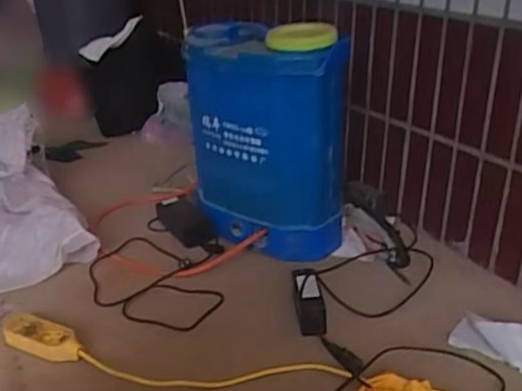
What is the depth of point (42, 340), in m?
1.106
